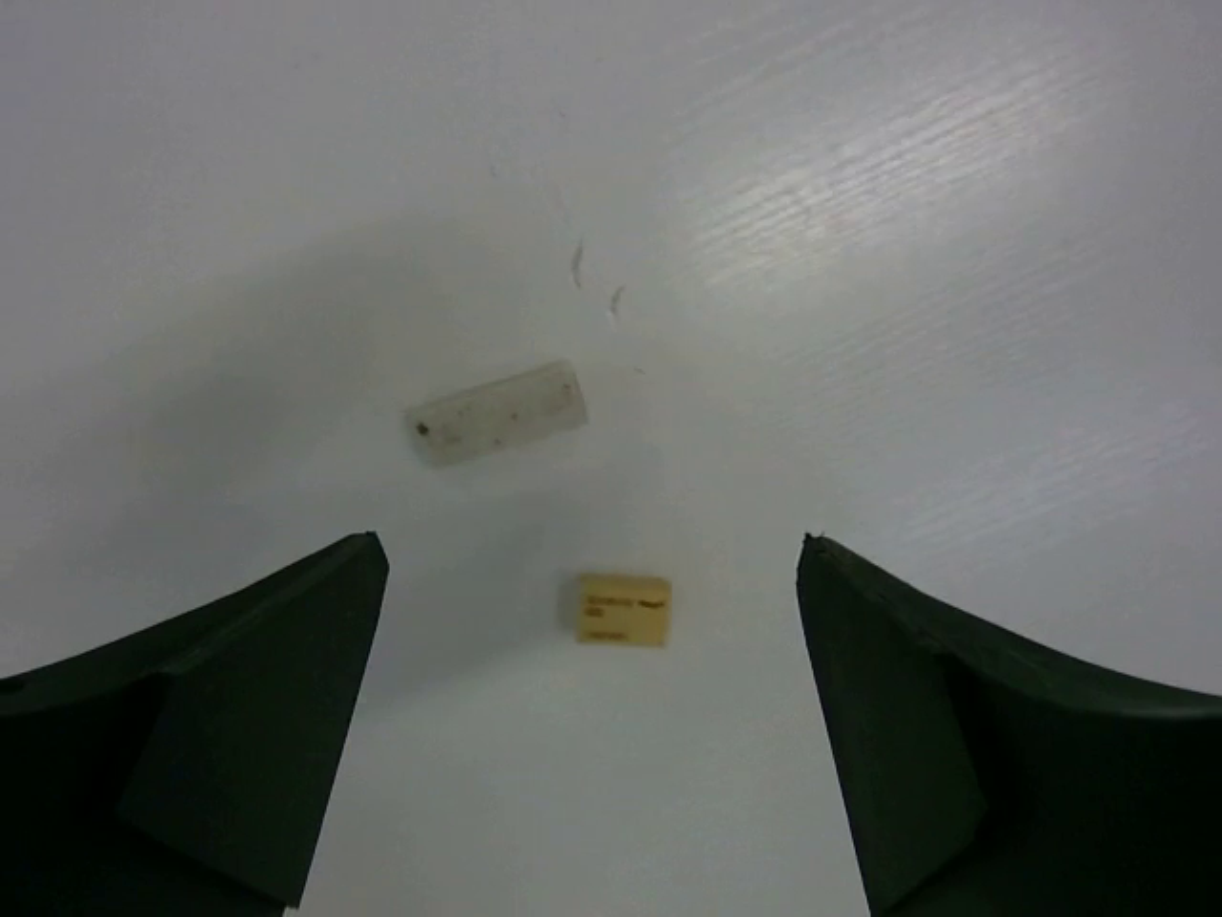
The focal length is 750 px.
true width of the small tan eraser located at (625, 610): 0.03 m.
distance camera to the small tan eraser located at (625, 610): 0.25 m.
